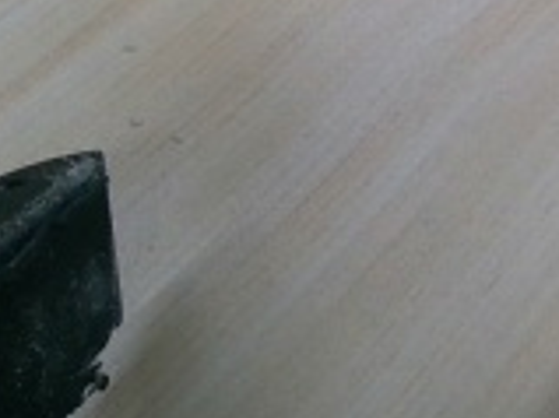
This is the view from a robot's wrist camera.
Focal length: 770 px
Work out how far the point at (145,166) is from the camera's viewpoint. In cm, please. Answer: 12.1 centimetres
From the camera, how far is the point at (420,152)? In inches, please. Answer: 4.7 inches
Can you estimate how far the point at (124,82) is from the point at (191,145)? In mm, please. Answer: 16 millimetres
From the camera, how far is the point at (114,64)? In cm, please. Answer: 12.8 centimetres
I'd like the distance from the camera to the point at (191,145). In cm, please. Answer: 12.2 centimetres
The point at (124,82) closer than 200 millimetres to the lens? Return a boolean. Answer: true
